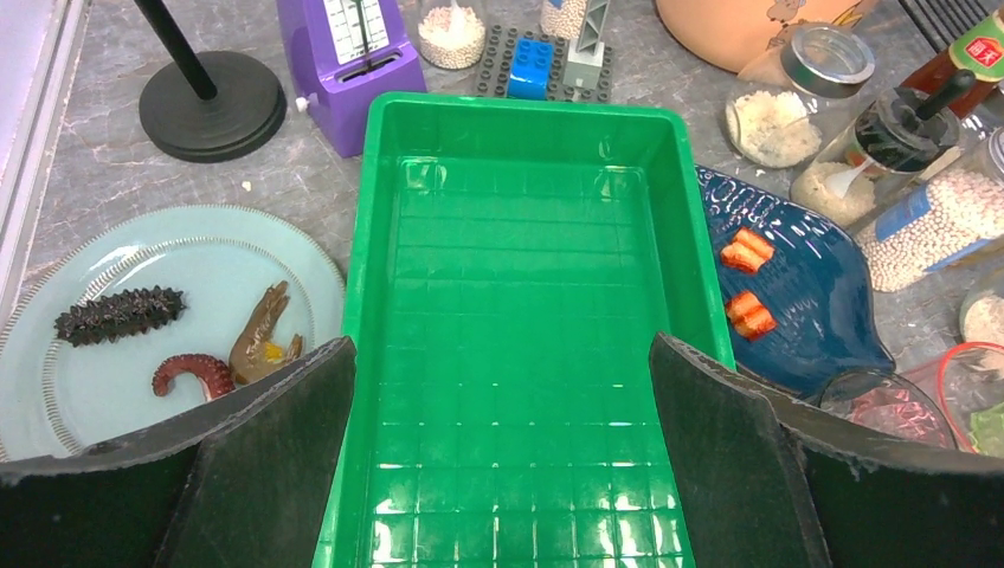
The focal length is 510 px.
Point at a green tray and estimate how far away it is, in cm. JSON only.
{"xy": [522, 237], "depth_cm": 41.4}
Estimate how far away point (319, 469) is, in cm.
11.8
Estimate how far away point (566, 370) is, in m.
0.371
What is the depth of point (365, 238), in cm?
33.6
